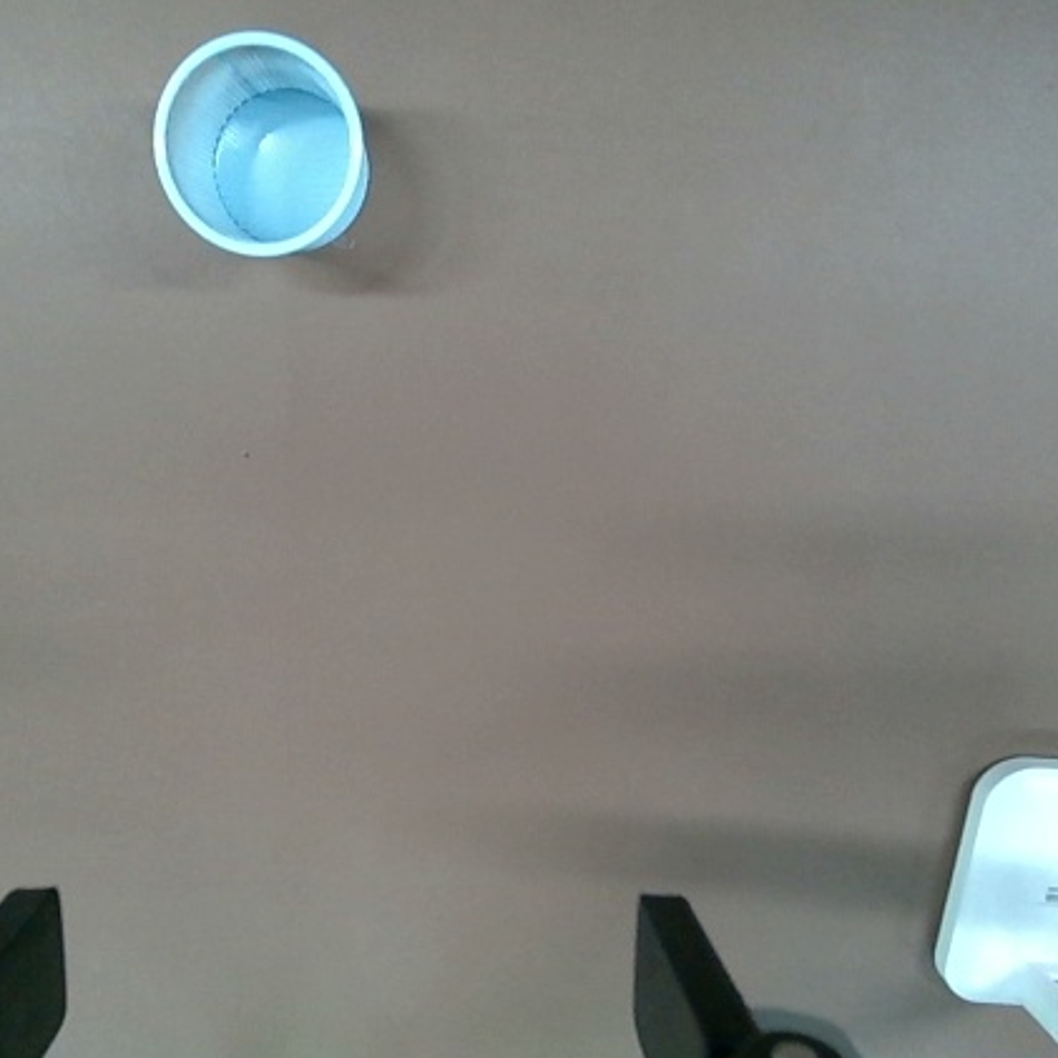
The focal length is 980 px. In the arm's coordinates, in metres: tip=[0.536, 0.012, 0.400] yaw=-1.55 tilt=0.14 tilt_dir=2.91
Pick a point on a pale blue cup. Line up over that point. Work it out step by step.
Pale blue cup: at (262, 147)
Going straight down, the gripper lands at: (423, 496)
Gap right in the image ≈ -0.080 m
Gap up in the image ≈ 0.184 m
Image right, in the arm's axes = (cos(yaw), sin(yaw)) = (cos(-1.55), sin(-1.55)) = (0.021, -1.000)
Image up, in the arm's axes = (-sin(yaw), cos(yaw)) = (1.000, 0.021)
Move = gap right * image right + gap up * image up = -0.080 * (0.021, -1.000) + 0.184 * (1.000, 0.021) = (0.182, 0.084) m
Target = tip + move = (0.536, 0.012) + (0.182, 0.084) = (0.718, 0.096) m
Distance to move = sqrt(0.182^2 + 0.084^2) = 0.200 m
Lined up to begin with (within 0.02 m)? 0.200 >= 0.02, so no
